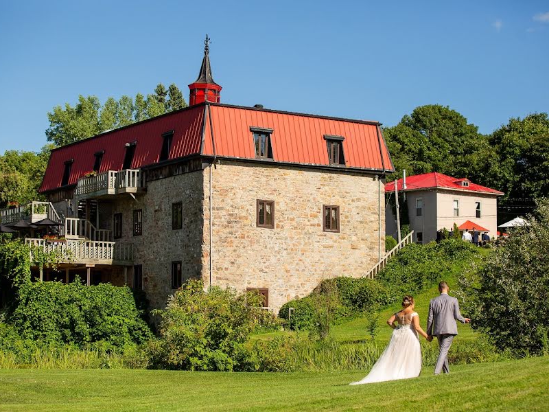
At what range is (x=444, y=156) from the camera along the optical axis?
7520cm

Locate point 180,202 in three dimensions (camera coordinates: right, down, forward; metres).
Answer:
(-4.15, -0.17, 40.73)

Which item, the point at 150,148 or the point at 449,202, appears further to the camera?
the point at 449,202

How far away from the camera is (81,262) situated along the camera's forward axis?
42.3 m

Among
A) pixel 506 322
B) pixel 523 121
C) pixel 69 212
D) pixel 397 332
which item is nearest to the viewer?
pixel 397 332

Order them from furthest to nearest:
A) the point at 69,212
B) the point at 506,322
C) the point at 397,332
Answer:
the point at 69,212
the point at 506,322
the point at 397,332

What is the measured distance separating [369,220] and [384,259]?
198cm

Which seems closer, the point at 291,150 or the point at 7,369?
the point at 7,369

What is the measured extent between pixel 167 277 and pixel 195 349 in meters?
13.9

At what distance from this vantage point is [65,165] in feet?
166

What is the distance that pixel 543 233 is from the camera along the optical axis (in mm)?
24973

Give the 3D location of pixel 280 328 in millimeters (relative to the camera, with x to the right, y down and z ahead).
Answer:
(236, 4962, 37499)

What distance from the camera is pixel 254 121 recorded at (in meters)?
40.9

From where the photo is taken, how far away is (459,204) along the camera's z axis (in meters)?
59.5

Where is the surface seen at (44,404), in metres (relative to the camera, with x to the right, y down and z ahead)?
(-4.53, 3.90, 18.25)

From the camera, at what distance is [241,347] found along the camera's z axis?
27910 mm

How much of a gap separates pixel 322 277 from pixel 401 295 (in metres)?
3.64

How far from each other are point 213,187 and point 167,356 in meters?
12.6

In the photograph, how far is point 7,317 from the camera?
40168mm

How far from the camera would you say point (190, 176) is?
131 ft

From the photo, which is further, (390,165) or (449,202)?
(449,202)

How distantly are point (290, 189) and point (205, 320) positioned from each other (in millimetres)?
13350

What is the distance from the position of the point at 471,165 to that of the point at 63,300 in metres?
38.2
